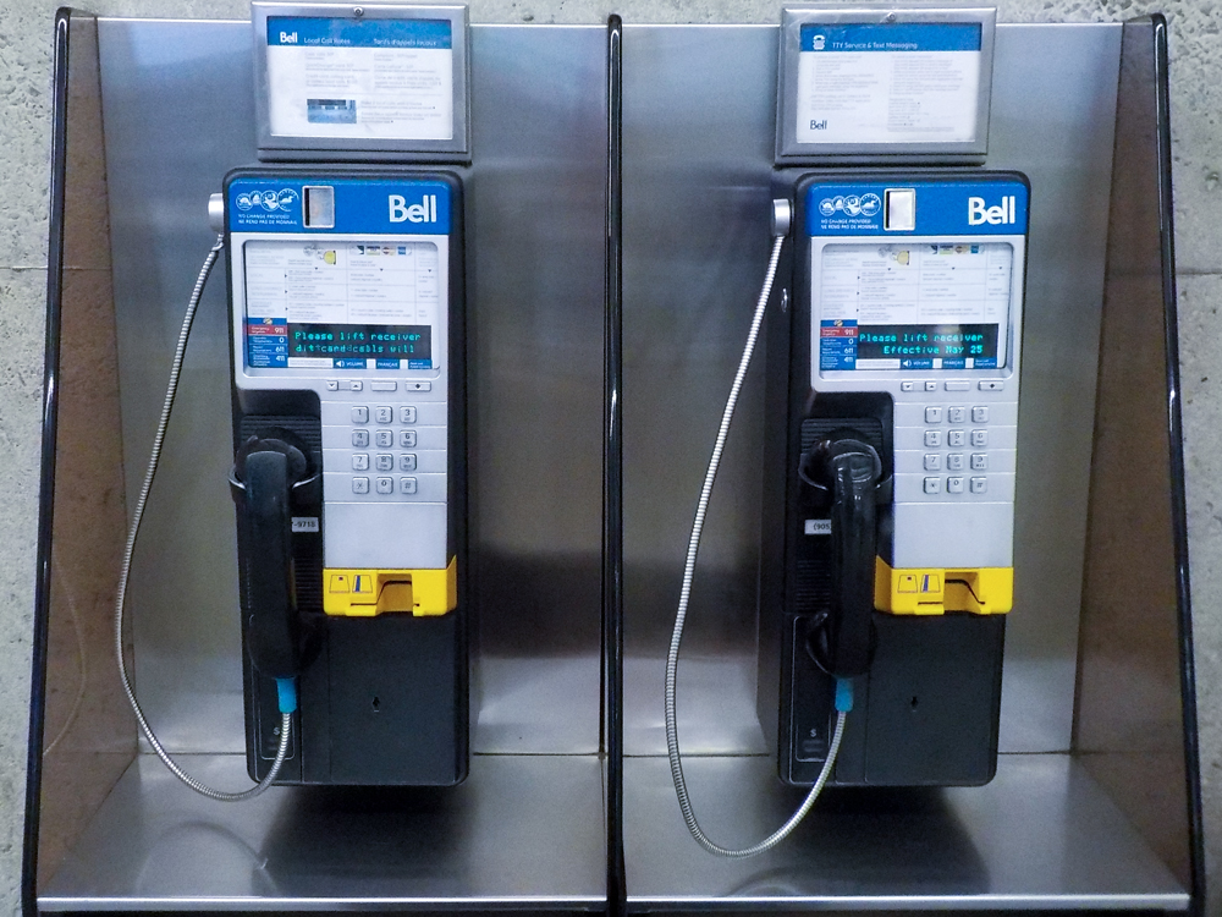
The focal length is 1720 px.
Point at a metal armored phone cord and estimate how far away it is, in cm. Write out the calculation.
Position in the image: (689, 572)
Endpoints: (733, 856), (777, 201)
Size in the image = √((777 − 733)² + (856 − 201)²) = 656 px
Actual size ≈ 56.4 cm
Depth = focal length × actual size ÷ size in the image = 1720 × 56.4 ÷ 656 = 147.9 cm
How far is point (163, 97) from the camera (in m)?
1.651
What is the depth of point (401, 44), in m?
1.578
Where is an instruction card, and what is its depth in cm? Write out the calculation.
Position in the image: (890, 83)
Endpoints: (799, 88), (978, 78)
Size in the image = √((978 − 799)² + (88 − 78)²) = 179 px
Actual size ≈ 16.5 cm
Depth = focal length × actual size ÷ size in the image = 1720 × 16.5 ÷ 179 = 158.5 cm
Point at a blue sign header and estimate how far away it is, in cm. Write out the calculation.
Position in the image: (348, 206)
Endpoints: (226, 203), (449, 208)
Size in the image = √((449 − 226)² + (208 − 203)²) = 223 px
Actual size ≈ 18.8 cm
Depth = focal length × actual size ÷ size in the image = 1720 × 18.8 ÷ 223 = 145.0 cm
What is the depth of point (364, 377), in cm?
146.5
